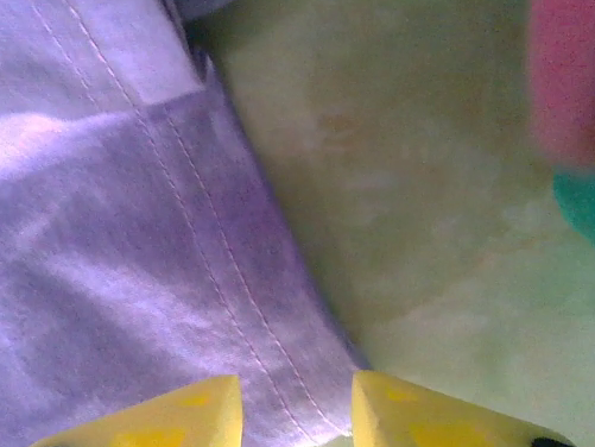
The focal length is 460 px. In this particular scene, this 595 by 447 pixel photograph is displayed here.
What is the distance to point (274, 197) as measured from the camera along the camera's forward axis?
0.366 feet

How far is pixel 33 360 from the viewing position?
0.12 metres

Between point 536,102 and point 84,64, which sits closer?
point 84,64

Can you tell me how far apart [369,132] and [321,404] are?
2.68 inches

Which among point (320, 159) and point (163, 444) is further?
point (320, 159)

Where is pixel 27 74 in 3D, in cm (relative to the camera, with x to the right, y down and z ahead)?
(-5.0, -2.8, 8.4)

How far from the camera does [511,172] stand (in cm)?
11.1

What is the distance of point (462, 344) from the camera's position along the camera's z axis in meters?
0.12

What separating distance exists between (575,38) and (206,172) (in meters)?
0.09

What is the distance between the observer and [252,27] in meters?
0.11

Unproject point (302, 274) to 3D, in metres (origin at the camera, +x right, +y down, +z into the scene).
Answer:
(0.001, 0.012, 0.113)

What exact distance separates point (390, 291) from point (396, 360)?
18mm

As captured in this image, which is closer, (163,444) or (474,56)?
(163,444)

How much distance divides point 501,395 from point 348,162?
70 mm

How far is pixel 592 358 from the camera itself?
117 millimetres

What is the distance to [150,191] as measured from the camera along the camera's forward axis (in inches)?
4.37

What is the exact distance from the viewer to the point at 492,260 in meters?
0.11

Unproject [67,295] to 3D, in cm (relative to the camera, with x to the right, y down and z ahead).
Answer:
(-5.7, 1.8, 11.3)

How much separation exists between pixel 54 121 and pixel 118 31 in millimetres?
35

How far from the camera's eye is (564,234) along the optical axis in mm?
113

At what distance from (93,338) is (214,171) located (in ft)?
0.17
